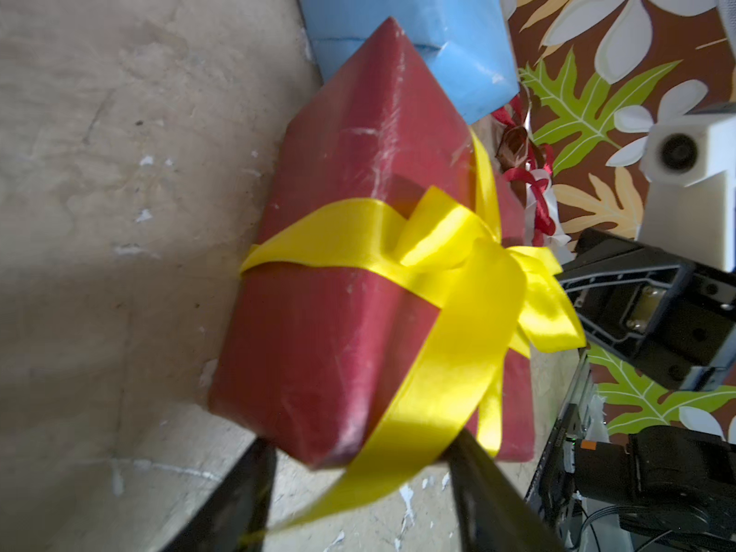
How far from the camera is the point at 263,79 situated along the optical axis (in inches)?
6.19

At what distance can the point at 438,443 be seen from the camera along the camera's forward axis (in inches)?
2.96

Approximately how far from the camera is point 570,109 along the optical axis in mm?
604

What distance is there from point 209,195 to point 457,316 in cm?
11.0

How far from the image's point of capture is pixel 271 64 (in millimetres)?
162

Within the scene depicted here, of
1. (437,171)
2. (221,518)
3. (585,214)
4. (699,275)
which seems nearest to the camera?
(221,518)

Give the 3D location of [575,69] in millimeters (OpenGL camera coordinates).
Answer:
(397, 370, -589)

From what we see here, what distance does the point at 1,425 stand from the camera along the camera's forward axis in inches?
3.18

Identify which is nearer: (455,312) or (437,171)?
(455,312)

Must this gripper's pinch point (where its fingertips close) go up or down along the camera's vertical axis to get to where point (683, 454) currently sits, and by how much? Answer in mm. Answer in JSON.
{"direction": "down", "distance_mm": 123}

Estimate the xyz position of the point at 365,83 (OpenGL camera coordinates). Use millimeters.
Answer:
(-1, 61, -104)

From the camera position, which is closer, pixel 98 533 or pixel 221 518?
pixel 221 518

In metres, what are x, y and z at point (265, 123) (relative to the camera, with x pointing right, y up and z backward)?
(-0.051, 0.072, -0.154)

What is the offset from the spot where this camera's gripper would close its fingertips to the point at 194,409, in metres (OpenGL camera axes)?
(-0.063, 0.004, -0.018)

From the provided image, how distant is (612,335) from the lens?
198 millimetres

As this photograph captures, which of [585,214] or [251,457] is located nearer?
[251,457]

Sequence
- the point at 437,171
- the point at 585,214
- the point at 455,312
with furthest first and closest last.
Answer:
the point at 585,214
the point at 437,171
the point at 455,312

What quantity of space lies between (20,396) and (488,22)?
26.9cm

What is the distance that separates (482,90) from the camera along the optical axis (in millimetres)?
196

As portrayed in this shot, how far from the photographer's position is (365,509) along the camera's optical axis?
16.4 centimetres

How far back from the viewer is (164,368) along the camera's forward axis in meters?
0.109

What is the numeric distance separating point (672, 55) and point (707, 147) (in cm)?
54.2

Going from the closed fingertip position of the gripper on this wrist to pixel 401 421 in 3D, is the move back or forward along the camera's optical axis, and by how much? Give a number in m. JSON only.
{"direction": "back", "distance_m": 0.025}

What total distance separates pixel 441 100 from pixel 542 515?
408 mm

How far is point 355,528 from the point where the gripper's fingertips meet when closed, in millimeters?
94

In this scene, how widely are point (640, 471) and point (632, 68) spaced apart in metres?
0.597

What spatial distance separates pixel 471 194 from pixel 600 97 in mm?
653
